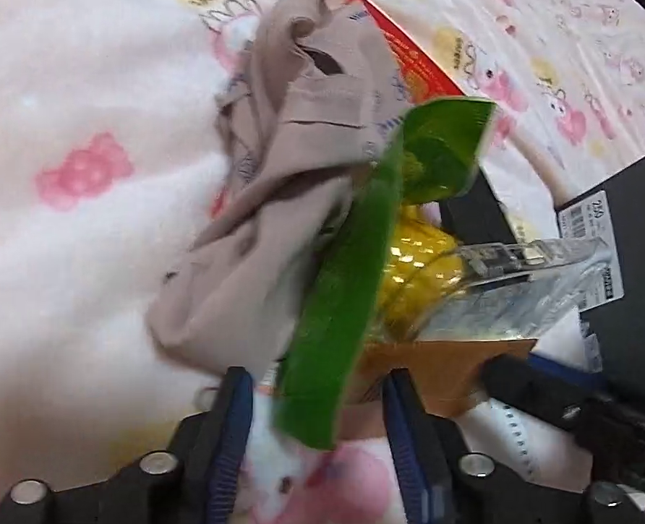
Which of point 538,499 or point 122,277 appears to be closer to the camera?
point 538,499

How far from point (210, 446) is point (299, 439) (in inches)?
1.92

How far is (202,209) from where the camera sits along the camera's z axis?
0.500 feet

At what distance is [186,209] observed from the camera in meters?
0.149

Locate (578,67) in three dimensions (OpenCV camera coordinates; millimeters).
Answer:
(365, -277, 514)

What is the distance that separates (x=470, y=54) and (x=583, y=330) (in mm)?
220

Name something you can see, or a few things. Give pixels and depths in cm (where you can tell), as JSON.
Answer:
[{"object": "clear phone case", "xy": [520, 272]}, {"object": "brown wooden comb", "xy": [432, 366], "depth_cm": 13.9}, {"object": "green corn packet", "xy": [354, 272], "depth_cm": 11.6}]

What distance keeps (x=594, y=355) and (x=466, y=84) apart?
0.208m

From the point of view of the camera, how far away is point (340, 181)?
127mm

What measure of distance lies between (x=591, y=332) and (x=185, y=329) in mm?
278

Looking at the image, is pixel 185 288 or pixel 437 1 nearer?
pixel 185 288

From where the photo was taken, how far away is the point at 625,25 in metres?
0.756

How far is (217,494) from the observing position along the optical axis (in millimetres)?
74

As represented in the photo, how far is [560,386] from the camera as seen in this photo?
135mm

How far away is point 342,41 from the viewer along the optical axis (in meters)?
0.149

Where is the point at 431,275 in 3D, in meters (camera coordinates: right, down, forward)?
(0.033, 0.004, 0.132)

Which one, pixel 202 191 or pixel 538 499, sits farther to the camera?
pixel 202 191

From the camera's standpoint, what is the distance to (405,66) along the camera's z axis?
19.8 centimetres
